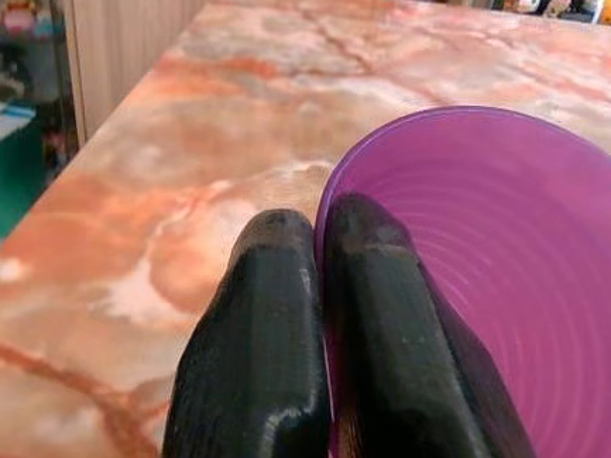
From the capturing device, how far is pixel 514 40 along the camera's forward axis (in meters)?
0.741

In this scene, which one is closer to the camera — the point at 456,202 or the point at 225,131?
the point at 456,202

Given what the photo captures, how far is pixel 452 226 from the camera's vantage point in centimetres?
13.3

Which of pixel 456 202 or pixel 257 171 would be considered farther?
pixel 257 171

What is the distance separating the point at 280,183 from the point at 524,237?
9.95 inches

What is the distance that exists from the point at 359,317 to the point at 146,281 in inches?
9.11

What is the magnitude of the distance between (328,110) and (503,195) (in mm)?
365

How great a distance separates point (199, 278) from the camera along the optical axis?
29.0cm

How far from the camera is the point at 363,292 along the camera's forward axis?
6.9 cm

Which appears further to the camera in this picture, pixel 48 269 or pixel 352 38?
pixel 352 38

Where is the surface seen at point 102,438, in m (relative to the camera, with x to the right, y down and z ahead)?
(-0.075, 0.078, 0.213)

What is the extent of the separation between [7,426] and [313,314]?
193 millimetres

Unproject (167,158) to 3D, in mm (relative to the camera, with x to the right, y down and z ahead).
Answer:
(-93, -47, 380)

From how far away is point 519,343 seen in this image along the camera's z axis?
0.419 ft

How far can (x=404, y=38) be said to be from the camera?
683mm

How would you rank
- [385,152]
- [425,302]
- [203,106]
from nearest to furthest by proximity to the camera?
[425,302]
[385,152]
[203,106]

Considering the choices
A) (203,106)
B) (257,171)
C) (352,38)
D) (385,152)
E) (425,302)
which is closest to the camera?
(425,302)

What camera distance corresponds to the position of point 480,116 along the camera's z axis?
4.71 inches

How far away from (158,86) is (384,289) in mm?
449

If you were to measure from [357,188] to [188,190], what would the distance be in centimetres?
24.8

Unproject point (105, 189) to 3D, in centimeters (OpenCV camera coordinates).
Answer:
(-12.2, -2.4, 34.1)

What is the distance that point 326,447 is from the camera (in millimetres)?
65

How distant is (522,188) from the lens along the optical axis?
126 millimetres
